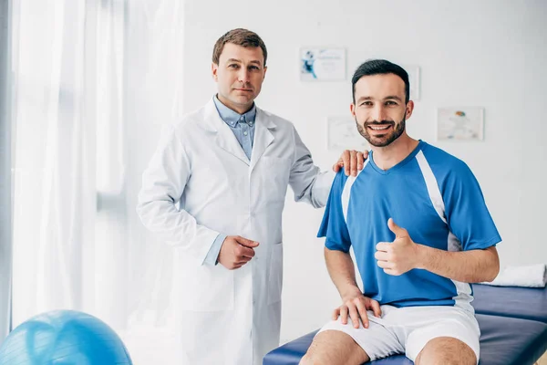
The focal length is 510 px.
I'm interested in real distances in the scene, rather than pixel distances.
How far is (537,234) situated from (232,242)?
255 centimetres

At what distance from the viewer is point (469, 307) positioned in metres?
1.57

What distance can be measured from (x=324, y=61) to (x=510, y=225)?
67.2 inches

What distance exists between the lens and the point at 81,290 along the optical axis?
8.43ft

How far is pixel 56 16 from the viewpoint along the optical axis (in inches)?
94.3

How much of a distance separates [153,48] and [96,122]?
909mm

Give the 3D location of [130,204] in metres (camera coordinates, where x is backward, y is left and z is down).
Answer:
(-3.30, 0.93, 0.15)

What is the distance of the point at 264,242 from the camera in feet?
6.45

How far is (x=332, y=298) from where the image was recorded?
359cm

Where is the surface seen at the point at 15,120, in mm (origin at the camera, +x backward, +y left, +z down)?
(-1995, 1011, -242)

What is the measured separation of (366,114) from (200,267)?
84 centimetres

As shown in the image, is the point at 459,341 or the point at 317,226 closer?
the point at 459,341

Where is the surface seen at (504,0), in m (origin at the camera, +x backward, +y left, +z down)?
(-3.45, -1.57, -1.23)

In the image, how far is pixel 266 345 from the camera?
196cm

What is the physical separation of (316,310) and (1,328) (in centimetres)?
219

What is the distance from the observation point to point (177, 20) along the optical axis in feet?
12.0

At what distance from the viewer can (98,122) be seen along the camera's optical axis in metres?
2.96

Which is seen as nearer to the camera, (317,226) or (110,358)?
(110,358)

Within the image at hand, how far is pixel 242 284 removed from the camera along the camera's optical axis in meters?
1.91

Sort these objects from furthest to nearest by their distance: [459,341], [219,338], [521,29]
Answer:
1. [521,29]
2. [219,338]
3. [459,341]

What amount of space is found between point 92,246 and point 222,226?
1156 millimetres

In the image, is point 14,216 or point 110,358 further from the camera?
point 14,216

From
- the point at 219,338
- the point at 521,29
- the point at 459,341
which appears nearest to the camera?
the point at 459,341
